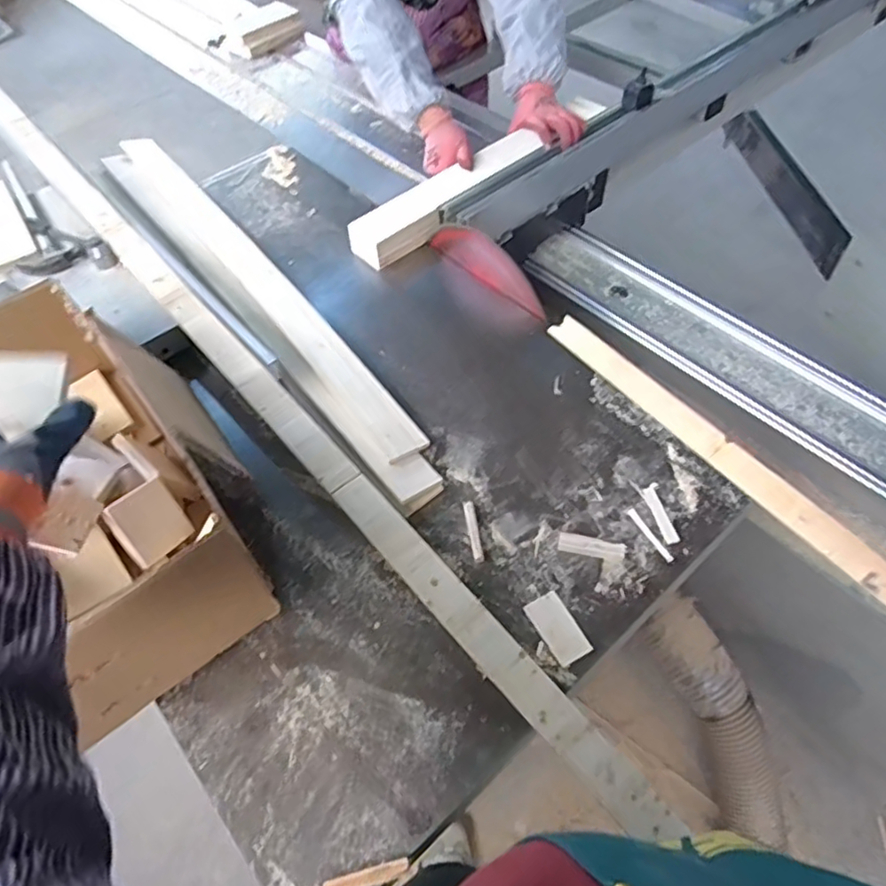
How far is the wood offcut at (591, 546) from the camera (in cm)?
67.6
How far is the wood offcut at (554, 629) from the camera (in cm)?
62.6
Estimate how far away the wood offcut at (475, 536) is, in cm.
68.6
